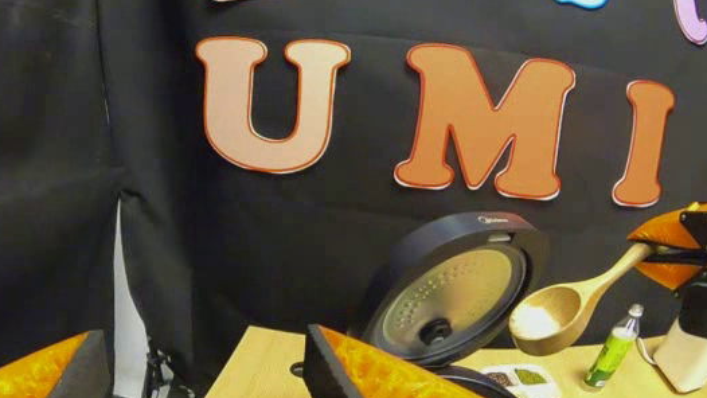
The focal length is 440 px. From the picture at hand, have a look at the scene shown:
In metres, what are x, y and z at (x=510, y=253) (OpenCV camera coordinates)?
(0.185, 0.072, 0.471)

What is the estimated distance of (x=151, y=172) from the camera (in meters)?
0.956

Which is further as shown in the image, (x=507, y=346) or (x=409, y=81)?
(x=507, y=346)

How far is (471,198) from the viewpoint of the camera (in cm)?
88.2

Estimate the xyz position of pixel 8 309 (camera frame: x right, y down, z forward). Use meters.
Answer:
(-0.567, 0.247, 0.545)

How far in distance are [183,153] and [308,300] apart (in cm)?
50.7

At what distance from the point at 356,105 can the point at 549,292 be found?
22.92 inches

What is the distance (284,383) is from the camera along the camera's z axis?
736 mm

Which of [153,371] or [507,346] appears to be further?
[153,371]

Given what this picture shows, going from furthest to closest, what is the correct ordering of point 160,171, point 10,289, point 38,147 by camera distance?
point 160,171 → point 38,147 → point 10,289

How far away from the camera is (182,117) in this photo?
3.084ft

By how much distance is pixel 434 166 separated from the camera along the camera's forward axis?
866 millimetres

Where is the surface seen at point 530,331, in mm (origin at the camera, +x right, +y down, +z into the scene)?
(183, 144, 379)

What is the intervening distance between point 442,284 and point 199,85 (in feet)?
2.403

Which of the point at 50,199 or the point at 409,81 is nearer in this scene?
the point at 50,199

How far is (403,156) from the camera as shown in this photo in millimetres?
869

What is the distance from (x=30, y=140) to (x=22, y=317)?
0.387 metres

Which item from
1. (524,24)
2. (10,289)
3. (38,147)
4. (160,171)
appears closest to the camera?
(10,289)

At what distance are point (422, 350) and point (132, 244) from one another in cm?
80.6

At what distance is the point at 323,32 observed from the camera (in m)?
0.821

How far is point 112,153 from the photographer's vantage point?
2.991 ft

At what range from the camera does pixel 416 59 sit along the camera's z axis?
0.817 metres

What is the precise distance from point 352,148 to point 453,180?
0.223 meters
